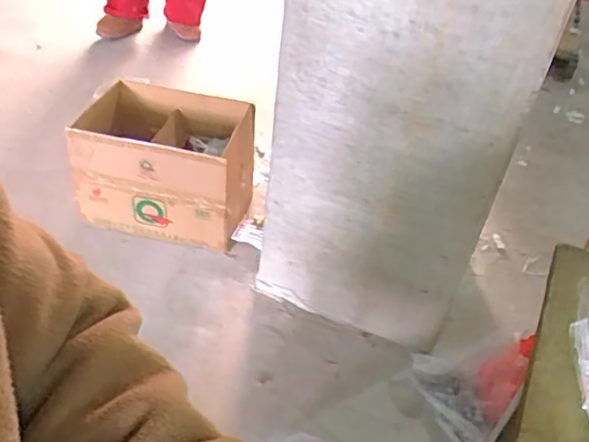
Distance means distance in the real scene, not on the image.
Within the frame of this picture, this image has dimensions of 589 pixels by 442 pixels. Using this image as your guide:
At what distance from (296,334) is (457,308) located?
430 mm

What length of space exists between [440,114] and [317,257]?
1.472 ft

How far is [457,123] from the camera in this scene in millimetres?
945

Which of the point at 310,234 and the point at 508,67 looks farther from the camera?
the point at 310,234

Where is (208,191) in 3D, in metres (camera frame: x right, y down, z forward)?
(-0.201, -0.070, 1.363)

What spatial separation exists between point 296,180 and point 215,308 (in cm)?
38.2

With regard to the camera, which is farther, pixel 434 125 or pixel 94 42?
pixel 94 42

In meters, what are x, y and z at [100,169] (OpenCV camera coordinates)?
(-0.464, -0.123, 1.387)

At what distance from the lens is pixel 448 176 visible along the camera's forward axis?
1.023m

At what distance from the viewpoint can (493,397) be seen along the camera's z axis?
115.9cm

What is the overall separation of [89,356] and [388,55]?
75.6cm

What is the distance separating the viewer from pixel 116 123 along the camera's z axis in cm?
163.1

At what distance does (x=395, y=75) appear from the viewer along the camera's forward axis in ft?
3.062

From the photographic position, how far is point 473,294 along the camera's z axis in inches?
59.07

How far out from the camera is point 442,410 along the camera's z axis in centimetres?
120.1

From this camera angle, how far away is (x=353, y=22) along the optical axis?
90.3 cm

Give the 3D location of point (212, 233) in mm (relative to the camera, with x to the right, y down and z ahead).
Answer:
(-206, 31, 1445)

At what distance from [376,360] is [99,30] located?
166.1 cm

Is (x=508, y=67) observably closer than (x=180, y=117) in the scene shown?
Yes

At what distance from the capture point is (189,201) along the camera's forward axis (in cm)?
139.1

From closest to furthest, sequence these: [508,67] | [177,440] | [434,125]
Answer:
[177,440] → [508,67] → [434,125]

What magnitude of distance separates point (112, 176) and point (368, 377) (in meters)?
0.761

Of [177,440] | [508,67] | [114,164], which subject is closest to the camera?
[177,440]
